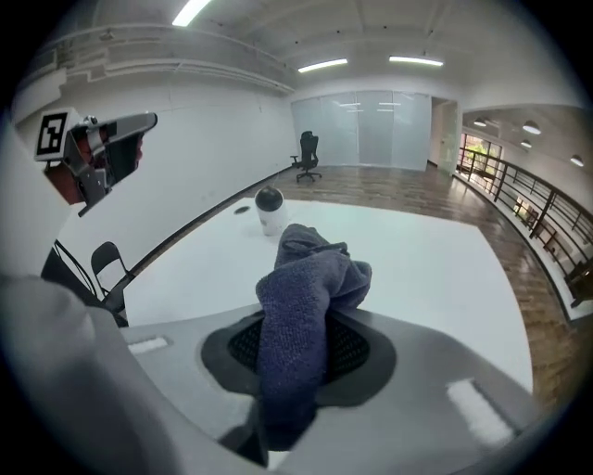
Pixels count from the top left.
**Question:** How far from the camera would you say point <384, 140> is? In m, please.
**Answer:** 3.06 m

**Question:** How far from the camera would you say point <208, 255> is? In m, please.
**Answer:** 0.30 m

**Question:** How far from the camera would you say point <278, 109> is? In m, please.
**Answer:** 3.19 m

